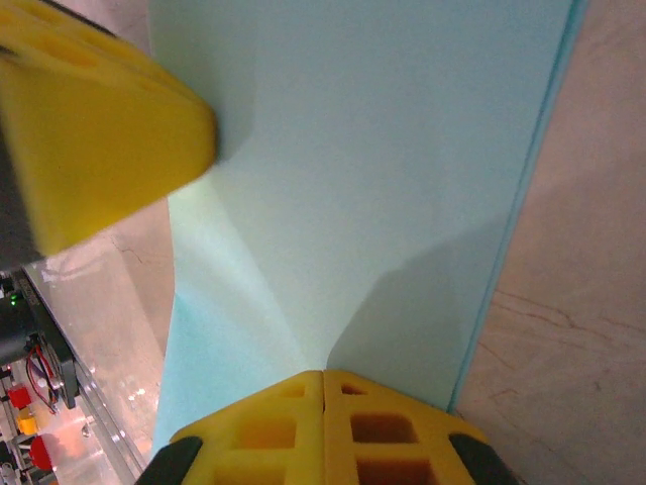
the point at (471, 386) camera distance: 6.7 cm
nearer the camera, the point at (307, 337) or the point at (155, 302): the point at (307, 337)
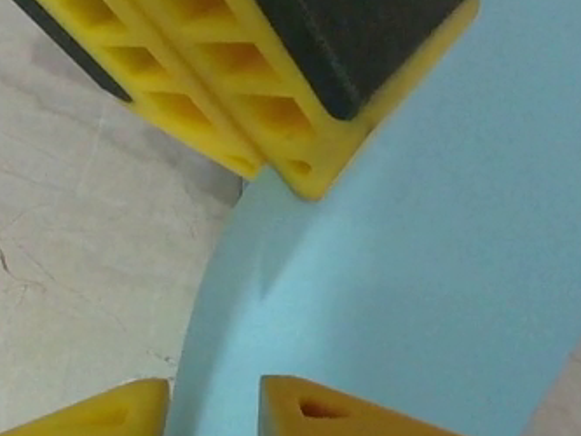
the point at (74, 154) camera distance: 15.7 cm
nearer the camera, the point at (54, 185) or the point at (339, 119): the point at (339, 119)
